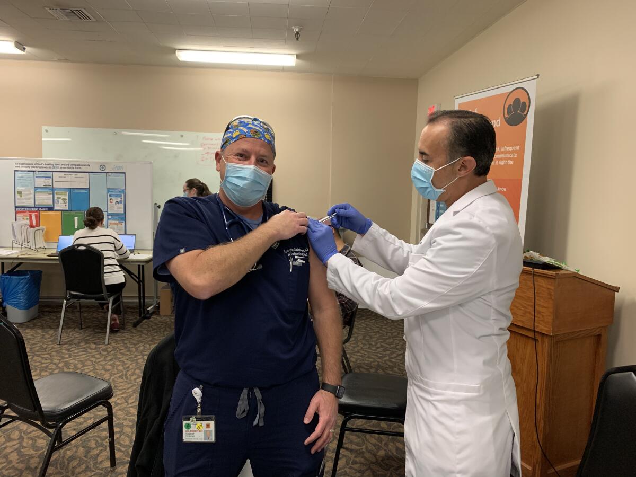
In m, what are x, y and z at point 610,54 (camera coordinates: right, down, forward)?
(1.58, -0.99, 2.23)

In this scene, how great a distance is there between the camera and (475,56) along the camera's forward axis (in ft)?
12.2

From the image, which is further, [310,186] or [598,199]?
[310,186]

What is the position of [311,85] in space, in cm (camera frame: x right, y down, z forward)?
(-8, -190, 512)

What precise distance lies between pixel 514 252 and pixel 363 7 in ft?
8.79

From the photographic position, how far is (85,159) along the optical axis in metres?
4.88

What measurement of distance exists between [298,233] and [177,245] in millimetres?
343

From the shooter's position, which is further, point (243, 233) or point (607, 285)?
point (607, 285)

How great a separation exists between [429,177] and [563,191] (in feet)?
5.64

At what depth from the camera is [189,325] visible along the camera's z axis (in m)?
1.09

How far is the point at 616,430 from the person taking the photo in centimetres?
119

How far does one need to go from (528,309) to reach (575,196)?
94 cm

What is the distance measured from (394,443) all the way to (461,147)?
191 cm

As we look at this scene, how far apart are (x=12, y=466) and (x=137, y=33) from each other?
3.55m

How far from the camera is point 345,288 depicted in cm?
125

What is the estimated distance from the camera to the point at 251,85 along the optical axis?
199 inches

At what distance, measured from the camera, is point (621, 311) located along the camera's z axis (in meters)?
2.14

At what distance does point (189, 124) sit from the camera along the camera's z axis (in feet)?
16.6

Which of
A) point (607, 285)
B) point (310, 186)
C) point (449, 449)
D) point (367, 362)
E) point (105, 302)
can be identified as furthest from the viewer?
point (310, 186)

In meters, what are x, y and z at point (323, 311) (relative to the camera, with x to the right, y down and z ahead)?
(0.02, 0.23, 1.27)

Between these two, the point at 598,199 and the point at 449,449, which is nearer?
the point at 449,449

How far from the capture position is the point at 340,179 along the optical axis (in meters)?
5.29

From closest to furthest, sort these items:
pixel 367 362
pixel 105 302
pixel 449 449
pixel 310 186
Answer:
pixel 449 449
pixel 367 362
pixel 105 302
pixel 310 186
